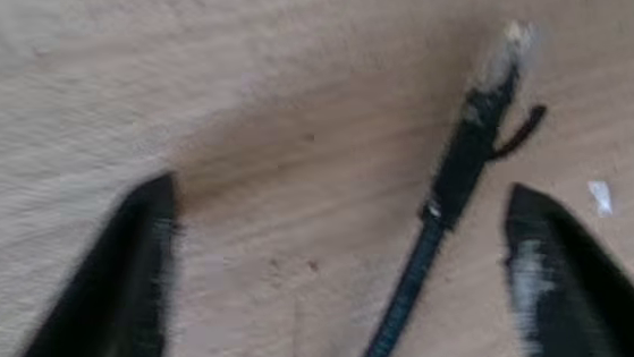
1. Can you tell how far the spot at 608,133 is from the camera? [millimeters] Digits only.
179
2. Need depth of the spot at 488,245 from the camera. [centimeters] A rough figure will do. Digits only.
17
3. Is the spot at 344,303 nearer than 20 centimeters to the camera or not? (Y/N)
Y
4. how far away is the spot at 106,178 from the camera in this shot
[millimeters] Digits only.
125
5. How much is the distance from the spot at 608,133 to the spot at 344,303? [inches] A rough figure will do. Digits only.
3
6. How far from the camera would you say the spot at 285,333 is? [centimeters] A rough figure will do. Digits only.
15
